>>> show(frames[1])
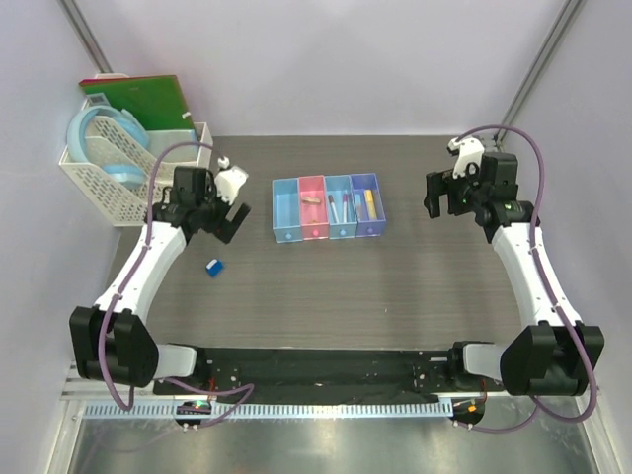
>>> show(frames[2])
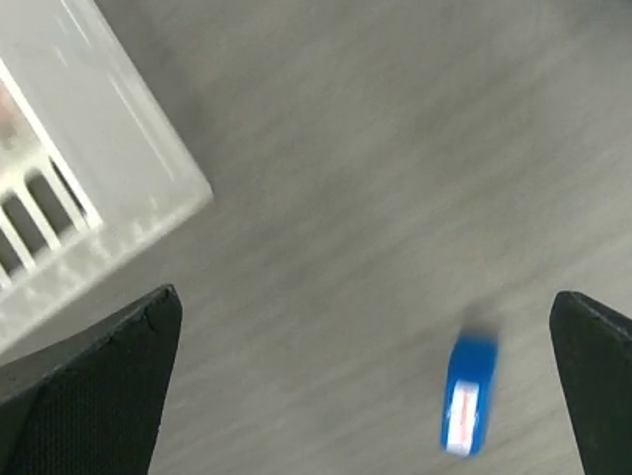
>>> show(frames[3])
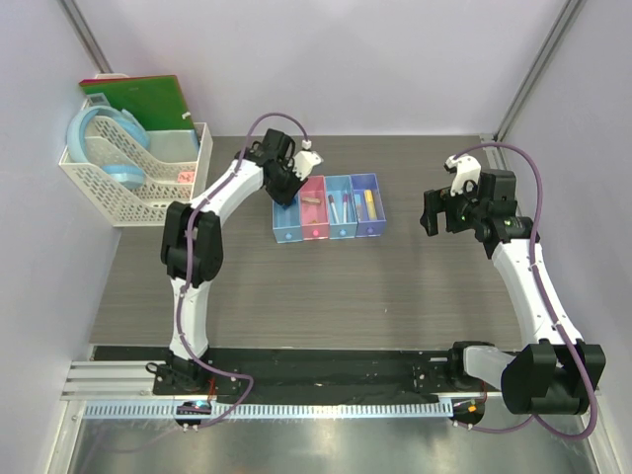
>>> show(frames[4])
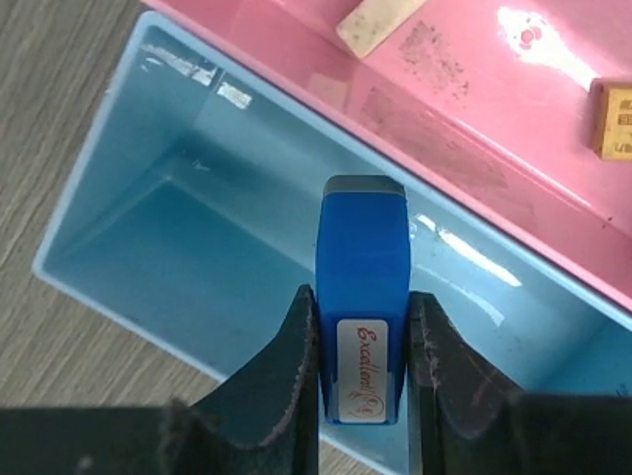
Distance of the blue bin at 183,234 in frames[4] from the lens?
The camera is 19.8 cm from the blue bin at 183,234 in frames[4].
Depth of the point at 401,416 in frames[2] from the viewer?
Its depth is about 32.3 cm.
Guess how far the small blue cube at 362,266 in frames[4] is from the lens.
The camera is 11.7 cm from the small blue cube at 362,266 in frames[4].
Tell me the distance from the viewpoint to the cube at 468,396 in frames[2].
Around 25.4 cm.
